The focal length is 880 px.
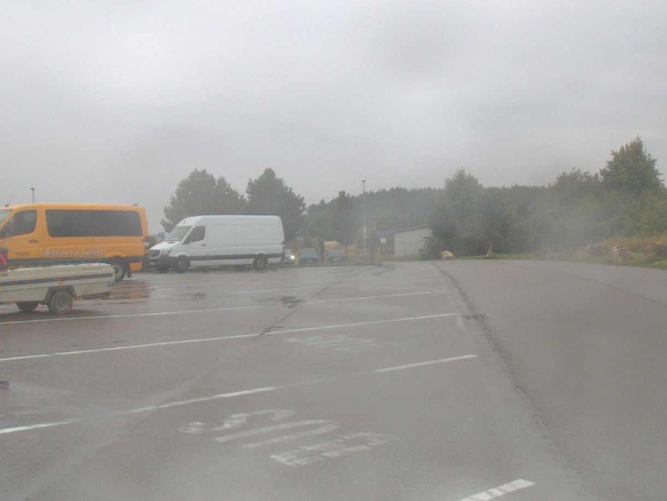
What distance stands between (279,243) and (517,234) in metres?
25.1

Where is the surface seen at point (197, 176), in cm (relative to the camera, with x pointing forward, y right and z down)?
(4767, -729, -381)

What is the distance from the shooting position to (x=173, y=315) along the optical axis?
15.0m

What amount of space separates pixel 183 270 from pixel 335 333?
29148 millimetres

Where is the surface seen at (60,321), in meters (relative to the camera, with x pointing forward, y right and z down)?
(13.97, -4.24, 1.05)

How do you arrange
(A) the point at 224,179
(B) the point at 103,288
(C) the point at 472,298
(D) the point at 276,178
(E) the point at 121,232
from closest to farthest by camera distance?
(B) the point at 103,288
(C) the point at 472,298
(E) the point at 121,232
(A) the point at 224,179
(D) the point at 276,178

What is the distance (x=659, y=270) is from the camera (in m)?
24.3

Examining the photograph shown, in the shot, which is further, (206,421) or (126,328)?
(126,328)

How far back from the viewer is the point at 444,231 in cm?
7650

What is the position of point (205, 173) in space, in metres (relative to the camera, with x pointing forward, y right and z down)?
(47.70, -6.85, -3.94)

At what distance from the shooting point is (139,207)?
2797 cm

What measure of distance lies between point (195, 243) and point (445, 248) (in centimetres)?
4041

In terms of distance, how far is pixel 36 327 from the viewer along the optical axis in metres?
14.8

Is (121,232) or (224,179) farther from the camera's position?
(224,179)

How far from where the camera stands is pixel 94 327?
13473 millimetres

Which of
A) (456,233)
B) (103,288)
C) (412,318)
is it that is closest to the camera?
(412,318)

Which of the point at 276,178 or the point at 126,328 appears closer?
the point at 126,328

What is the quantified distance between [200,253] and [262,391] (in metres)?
33.8

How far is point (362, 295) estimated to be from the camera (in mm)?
18857

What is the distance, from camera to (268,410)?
291 inches

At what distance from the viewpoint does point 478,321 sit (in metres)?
13.5

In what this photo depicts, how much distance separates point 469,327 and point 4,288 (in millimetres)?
7458

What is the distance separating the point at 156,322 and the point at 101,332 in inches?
52.8
